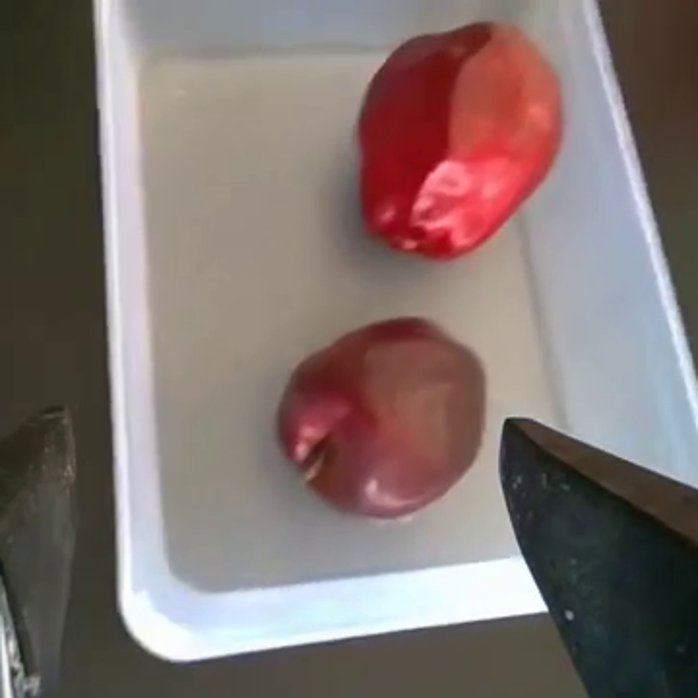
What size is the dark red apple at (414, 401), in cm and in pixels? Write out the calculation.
True size: about 7.5 cm
Edge pixels: (301, 471), (480, 362)
Size in pixels = sqrt((480 - 301)^2 + (471 - 362)^2) = 210 px
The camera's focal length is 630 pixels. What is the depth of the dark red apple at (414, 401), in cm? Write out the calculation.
Distance = focal length * true size / size in pixels = 630 * 7.5 / 210 = 22.5 cm
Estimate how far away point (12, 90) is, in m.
0.297
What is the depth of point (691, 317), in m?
0.296
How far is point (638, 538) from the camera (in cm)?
7.2
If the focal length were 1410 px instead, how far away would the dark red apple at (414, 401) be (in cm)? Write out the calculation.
Distance = focal length * true size / size in pixels = 1410 * 7.5 / 210 = 50.4 cm
